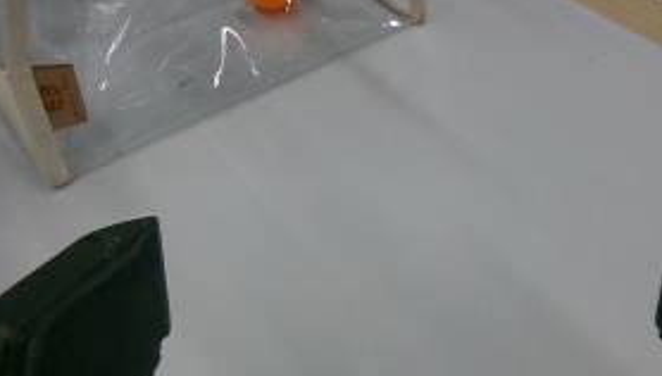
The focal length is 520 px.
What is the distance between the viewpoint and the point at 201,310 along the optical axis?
22.1 cm

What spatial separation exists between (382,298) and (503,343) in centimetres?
5.3

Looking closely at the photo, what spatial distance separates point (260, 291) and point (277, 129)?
0.101 meters

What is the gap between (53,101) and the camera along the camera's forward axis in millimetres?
258

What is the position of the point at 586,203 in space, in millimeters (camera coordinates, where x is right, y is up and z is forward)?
(126, -8, 247)

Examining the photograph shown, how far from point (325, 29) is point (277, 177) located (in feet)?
0.437

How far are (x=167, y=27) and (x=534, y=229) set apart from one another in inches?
10.66

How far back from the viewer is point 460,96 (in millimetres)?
302

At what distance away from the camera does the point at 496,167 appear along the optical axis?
0.264 metres

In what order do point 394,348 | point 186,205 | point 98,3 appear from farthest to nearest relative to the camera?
1. point 98,3
2. point 186,205
3. point 394,348

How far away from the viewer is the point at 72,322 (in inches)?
2.50

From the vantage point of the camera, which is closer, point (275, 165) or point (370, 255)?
point (370, 255)

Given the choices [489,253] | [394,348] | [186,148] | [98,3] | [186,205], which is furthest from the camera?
[98,3]

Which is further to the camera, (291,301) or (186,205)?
(186,205)

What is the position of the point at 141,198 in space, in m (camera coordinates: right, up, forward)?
(-0.093, -0.006, 0.263)

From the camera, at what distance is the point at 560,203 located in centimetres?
24.7

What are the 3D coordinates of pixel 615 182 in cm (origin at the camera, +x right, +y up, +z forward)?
(14.6, 0.3, 25.5)

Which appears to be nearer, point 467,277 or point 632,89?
point 467,277

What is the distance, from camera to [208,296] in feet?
0.739

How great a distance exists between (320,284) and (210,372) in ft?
0.185

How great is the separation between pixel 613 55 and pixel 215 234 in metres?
0.269

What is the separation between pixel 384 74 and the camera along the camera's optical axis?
319 mm

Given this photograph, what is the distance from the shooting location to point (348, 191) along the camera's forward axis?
25.9cm
